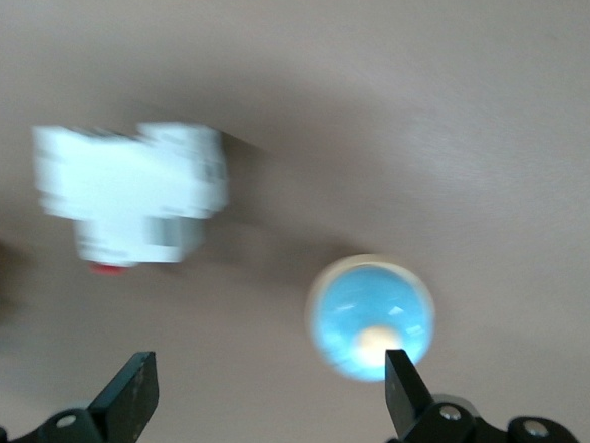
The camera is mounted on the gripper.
| sensor-to-pixel x=35, y=360 distance (centimeters) | 25.6 |
| distant one of pixel x=13, y=406, pixel x=551, y=68 | pixel x=13, y=406 |
| range to pixel x=84, y=178 (centimeters) | 18.7 |
| pixel x=85, y=304 camera depth (centimeters) | 24.2 |
| pixel x=18, y=126 camera distance (centimeters) | 22.1 |
| distance from pixel x=13, y=406 to pixel x=85, y=304 (centimeters) | 10.0 |
| pixel x=330, y=166 z distance from camera (centimeters) | 20.7 |
| estimated 3D distance, pixel x=84, y=178 to pixel x=18, y=126 (centimeters) | 7.4 |
